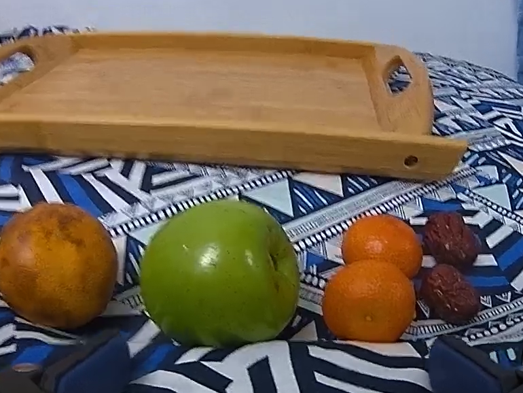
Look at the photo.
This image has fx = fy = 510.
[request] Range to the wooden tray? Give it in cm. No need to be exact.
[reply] 37
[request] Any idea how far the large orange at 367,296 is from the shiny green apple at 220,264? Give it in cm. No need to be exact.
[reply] 6
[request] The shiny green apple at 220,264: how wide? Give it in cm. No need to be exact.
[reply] 6
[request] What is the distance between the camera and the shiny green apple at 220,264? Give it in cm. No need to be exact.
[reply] 16
